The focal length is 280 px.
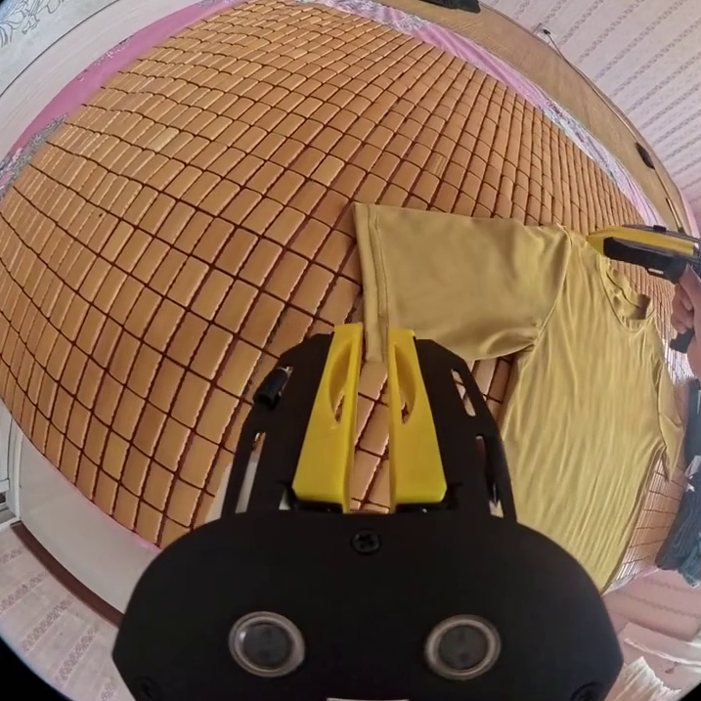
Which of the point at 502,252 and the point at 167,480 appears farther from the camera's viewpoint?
the point at 502,252

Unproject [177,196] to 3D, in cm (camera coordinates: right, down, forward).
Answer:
(-18.5, -15.4, 22.8)

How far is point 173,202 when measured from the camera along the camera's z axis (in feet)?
0.74

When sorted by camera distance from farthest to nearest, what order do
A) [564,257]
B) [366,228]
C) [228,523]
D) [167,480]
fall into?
[564,257] > [366,228] > [167,480] > [228,523]

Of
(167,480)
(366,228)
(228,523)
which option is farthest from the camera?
(366,228)

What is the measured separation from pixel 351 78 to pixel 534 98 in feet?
1.71

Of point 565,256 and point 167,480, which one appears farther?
point 565,256

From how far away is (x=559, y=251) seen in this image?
31.3 centimetres

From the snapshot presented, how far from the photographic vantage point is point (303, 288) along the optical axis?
23.8cm

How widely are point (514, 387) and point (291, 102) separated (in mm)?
448

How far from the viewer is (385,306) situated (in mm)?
247

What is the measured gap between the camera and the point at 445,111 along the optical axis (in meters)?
0.31

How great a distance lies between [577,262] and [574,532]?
0.41 metres

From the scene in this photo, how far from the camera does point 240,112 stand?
25.2 cm

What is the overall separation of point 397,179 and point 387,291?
0.466 feet

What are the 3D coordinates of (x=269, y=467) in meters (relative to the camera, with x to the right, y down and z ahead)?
(-0.022, 0.031, 0.069)

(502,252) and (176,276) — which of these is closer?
(176,276)

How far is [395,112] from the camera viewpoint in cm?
28.8

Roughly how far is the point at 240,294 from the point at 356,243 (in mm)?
118

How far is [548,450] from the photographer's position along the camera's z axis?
0.27 meters

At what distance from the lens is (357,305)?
0.807 ft

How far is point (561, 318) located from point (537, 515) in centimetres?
25.9

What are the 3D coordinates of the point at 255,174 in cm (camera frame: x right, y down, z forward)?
(-10.4, -18.1, 24.5)
